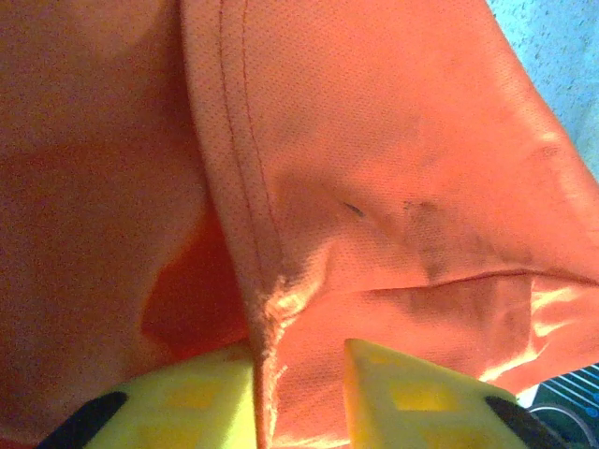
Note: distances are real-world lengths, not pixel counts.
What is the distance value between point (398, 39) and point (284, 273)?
0.093 meters

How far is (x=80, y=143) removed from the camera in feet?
0.271

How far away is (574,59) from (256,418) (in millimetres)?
318

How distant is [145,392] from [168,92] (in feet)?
0.224

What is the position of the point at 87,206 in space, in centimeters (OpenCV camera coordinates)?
(-5.0, -0.4, 8.5)

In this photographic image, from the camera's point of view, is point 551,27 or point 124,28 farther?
point 551,27

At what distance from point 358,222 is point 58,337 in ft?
0.302

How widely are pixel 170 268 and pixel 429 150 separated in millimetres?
114

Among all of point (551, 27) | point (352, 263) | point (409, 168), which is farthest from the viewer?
point (551, 27)

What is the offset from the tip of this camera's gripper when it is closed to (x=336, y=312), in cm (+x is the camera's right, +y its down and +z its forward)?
(1.2, -0.3, 3.6)

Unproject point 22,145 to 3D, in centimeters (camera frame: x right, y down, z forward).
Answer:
(-5.9, -1.7, 7.7)

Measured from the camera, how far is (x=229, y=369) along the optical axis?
0.073 meters

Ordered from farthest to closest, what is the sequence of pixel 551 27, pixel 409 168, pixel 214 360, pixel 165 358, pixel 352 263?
pixel 551 27, pixel 409 168, pixel 352 263, pixel 165 358, pixel 214 360

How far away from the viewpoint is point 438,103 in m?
0.151

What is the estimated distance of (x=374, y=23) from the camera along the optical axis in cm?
11.9

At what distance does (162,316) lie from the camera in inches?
3.83

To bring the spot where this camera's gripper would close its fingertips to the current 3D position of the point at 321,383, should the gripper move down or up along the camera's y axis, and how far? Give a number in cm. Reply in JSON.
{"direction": "down", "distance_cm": 1.9}

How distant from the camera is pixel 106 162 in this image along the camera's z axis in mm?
86

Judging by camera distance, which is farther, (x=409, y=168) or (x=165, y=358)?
(x=409, y=168)

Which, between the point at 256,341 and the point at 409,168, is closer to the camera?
the point at 256,341

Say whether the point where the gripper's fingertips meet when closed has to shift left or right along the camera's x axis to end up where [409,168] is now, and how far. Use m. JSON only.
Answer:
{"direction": "right", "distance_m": 0.043}

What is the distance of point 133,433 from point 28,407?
48mm

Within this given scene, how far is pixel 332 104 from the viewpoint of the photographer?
115 millimetres

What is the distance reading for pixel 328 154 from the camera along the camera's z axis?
0.388 ft

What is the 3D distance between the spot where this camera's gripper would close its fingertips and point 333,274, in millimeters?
32

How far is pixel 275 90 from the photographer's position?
0.333 feet

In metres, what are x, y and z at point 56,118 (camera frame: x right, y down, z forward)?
(-0.053, -0.023, 0.079)
